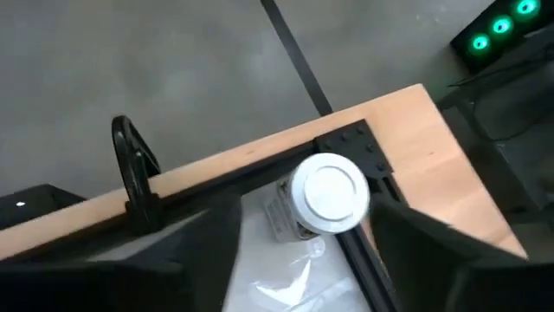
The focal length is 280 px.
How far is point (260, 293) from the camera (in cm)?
23.2
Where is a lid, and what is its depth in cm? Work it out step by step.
Location: (330, 189)
Opposite edges: (329, 153), (329, 233)
Size in the image = 233 - 153 = 80 px
Physical size: about 4.4 cm
Depth = focal length * physical size / size in the image = 280 * 4.4 / 80 = 15.4 cm
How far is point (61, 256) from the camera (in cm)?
19.8
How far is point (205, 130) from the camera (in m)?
1.114
